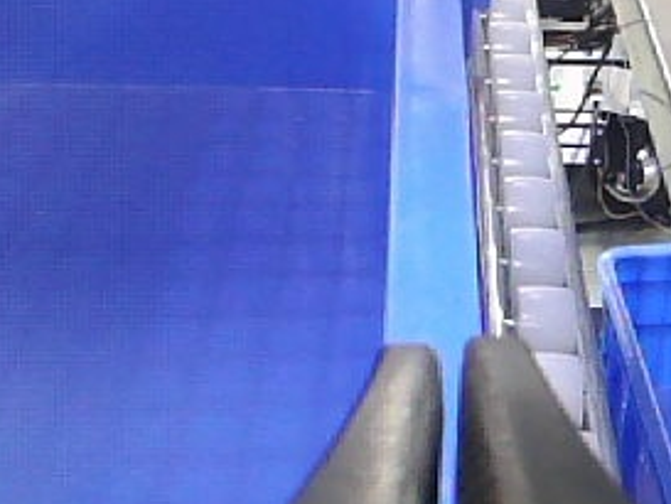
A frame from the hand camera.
- Find a roller track and give the pixel. (Use 'n/a' if it's out of view.)
= (522, 124)
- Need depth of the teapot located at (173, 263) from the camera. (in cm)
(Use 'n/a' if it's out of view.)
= n/a
- What's the distance from my viewpoint to pixel (655, 283) in cm?
= 109.6
